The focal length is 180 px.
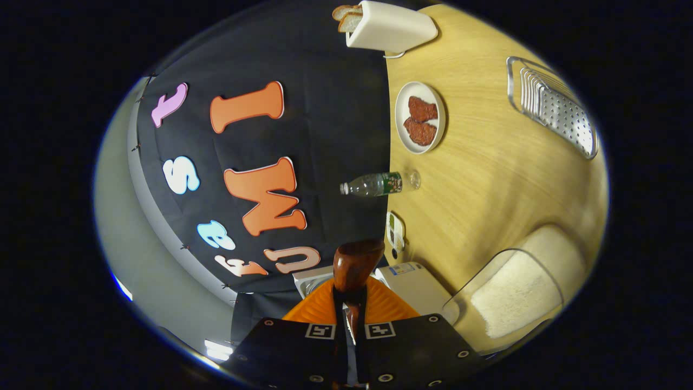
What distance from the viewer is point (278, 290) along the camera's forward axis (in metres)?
1.06

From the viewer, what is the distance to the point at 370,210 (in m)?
0.81

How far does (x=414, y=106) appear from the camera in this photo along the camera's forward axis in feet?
1.18

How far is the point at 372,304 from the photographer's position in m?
0.09

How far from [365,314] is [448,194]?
1.191ft

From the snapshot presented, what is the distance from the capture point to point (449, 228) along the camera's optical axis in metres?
0.37

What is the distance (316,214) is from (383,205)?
12.22 inches

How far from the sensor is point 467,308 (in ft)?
0.83

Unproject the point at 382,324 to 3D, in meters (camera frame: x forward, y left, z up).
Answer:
(0.061, -0.016, -0.069)

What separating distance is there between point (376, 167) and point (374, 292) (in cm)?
64.2

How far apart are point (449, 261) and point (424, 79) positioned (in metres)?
0.52

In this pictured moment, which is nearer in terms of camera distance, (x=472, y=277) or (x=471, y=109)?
(x=471, y=109)

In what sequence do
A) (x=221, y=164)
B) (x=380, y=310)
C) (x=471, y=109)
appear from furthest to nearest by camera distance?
1. (x=221, y=164)
2. (x=471, y=109)
3. (x=380, y=310)

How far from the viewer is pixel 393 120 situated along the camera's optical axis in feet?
1.78

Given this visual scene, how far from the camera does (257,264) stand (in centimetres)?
88.8

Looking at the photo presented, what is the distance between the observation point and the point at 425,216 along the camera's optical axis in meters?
0.48

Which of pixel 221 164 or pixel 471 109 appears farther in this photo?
pixel 221 164

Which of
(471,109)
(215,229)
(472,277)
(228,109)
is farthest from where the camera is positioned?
(215,229)

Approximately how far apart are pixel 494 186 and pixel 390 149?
497 millimetres

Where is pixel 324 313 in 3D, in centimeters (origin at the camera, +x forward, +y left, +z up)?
(7.8, 1.3, -7.3)

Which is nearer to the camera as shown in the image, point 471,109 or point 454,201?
point 471,109

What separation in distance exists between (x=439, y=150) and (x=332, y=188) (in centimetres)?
46.7

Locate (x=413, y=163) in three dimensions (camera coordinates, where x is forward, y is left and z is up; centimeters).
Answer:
(48.5, -19.7, 12.0)
